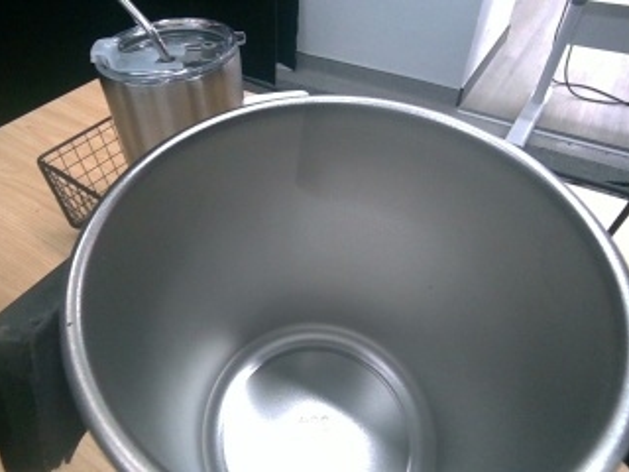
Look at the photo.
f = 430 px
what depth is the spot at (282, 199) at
About 4.0 inches.
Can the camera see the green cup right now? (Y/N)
N.
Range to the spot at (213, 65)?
About 9.6 inches.
